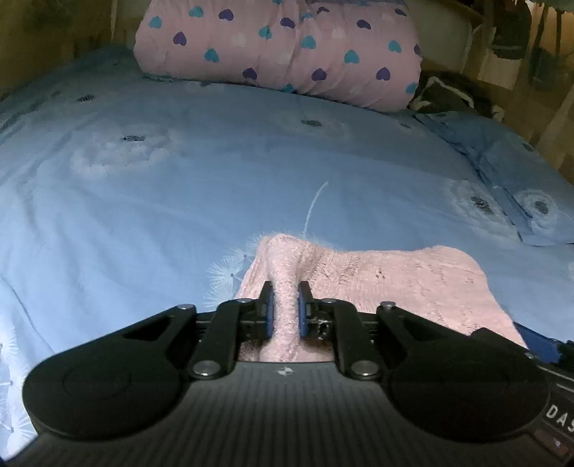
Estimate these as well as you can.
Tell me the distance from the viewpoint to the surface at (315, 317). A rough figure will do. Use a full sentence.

The surface at (315, 317) appears at a camera distance of 11 centimetres.

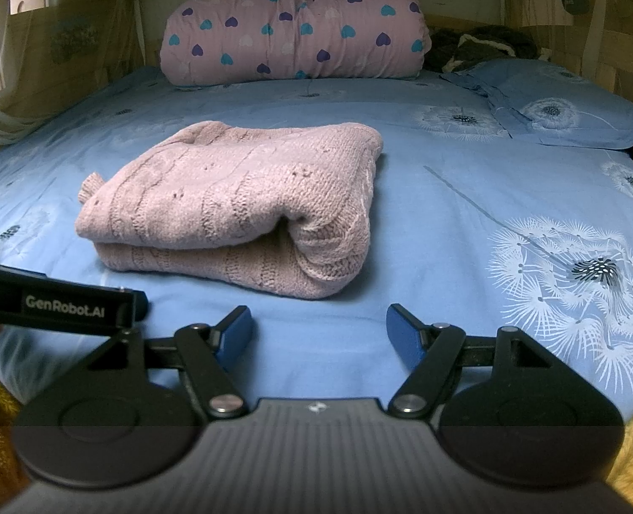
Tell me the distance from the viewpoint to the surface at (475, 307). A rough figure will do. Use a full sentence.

The surface at (475, 307) appears at a camera distance of 14 centimetres.

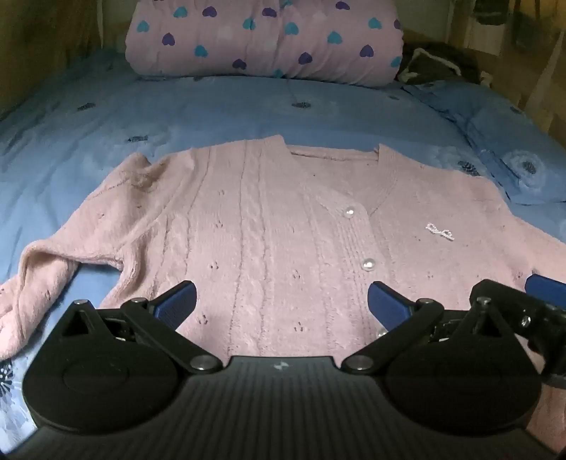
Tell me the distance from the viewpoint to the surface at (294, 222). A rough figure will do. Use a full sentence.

The surface at (294, 222) appears at a camera distance of 26 centimetres.

